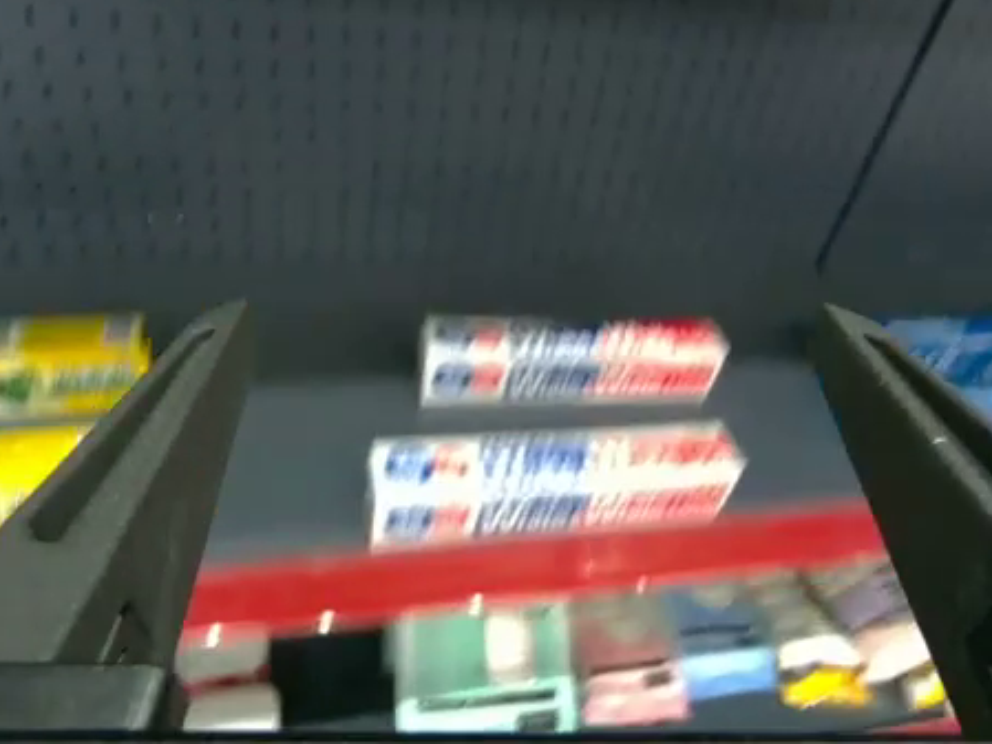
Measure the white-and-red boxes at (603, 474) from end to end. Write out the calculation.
True size ≈ 21.2 cm
Edges: (367, 495), (744, 462)
Apparent size = sqrt((744 - 367)^2 + (495 - 462)^2) = 378 px
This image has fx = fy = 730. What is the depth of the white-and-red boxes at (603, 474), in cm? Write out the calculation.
Distance = focal length * true size / apparent size = 730 * 21.2 / 378 = 40.9 cm
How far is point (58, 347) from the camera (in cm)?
42.4
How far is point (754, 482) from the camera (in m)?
0.461
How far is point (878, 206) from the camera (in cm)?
71.2
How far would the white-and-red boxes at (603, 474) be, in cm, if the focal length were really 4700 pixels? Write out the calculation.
Distance = focal length * true size / apparent size = 4700 * 21.2 / 378 = 263.6 cm
